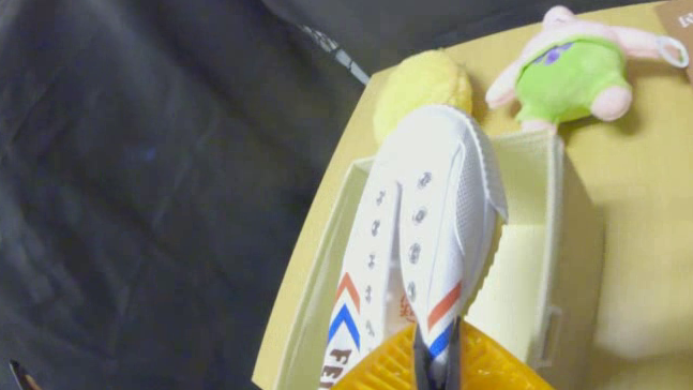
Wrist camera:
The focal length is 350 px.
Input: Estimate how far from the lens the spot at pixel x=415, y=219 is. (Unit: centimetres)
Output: Its depth is about 14.3 centimetres.
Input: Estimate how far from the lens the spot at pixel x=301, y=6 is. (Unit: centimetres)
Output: Its depth is about 78.7 centimetres.
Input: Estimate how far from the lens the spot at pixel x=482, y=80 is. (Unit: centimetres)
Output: Its depth is about 53.0 centimetres.
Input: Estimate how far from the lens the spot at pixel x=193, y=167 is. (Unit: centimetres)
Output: Its depth is about 74.7 centimetres.
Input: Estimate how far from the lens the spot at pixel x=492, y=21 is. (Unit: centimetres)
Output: Its depth is about 63.0 centimetres.
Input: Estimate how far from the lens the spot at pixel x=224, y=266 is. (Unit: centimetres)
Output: Its depth is about 79.6 centimetres.
